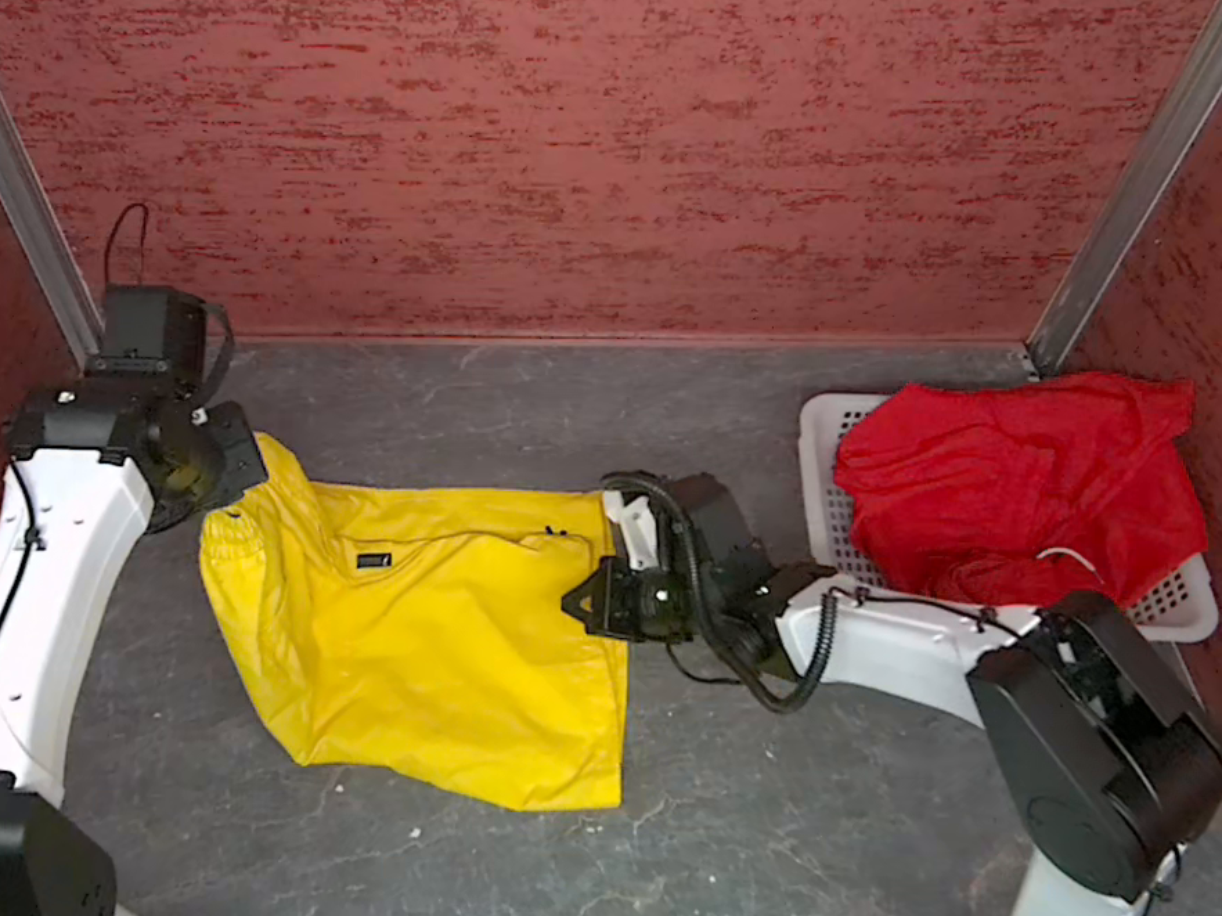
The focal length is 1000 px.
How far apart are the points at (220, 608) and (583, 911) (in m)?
0.386
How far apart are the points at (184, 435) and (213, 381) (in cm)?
9.6
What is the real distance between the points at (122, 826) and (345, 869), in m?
0.197
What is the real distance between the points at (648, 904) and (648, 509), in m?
0.337
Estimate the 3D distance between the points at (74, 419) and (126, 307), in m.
0.102
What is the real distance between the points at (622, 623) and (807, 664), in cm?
18.9
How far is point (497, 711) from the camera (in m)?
0.925
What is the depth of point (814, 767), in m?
0.905
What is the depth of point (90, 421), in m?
0.540
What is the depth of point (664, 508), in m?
0.759
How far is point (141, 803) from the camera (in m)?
0.880
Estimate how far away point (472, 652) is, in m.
0.972
